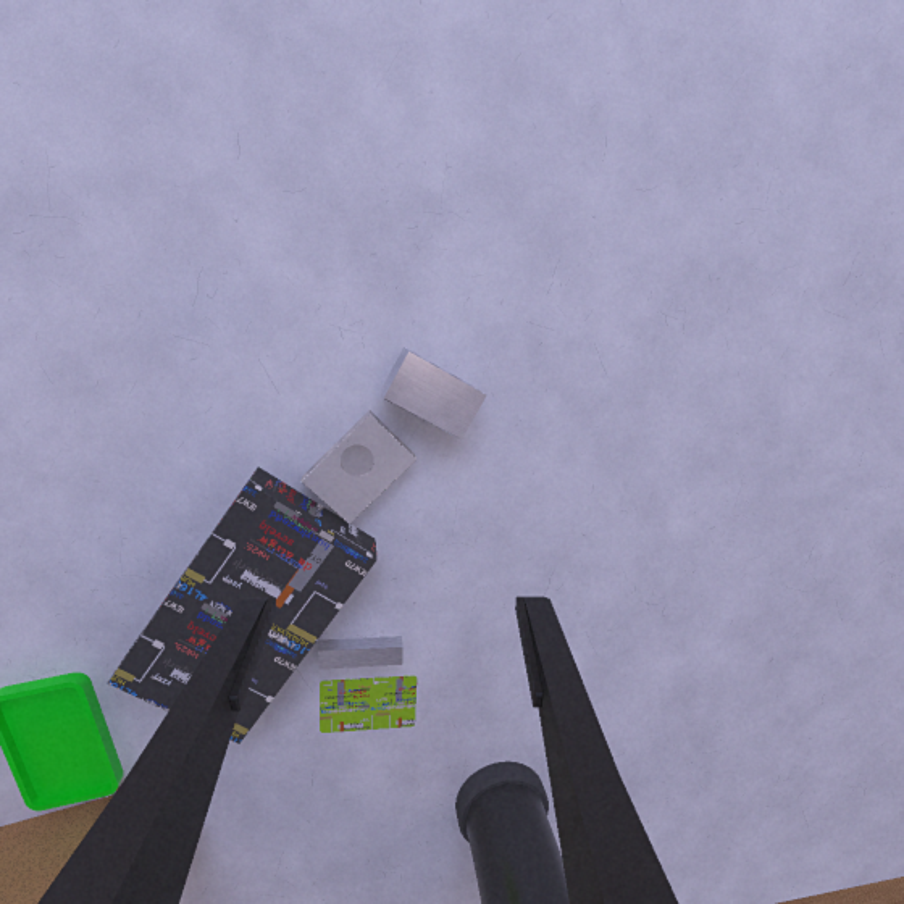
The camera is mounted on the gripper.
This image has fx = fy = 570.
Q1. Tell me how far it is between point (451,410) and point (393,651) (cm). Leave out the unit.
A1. 22

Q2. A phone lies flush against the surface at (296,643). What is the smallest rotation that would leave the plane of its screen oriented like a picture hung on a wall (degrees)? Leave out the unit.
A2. 90

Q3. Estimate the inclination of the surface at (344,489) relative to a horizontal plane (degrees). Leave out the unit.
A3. 0

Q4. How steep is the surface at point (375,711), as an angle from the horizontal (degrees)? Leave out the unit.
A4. 0

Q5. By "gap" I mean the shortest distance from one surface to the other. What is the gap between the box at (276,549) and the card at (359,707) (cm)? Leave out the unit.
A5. 4

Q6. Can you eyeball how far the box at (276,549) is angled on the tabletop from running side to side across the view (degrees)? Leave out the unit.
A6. 53

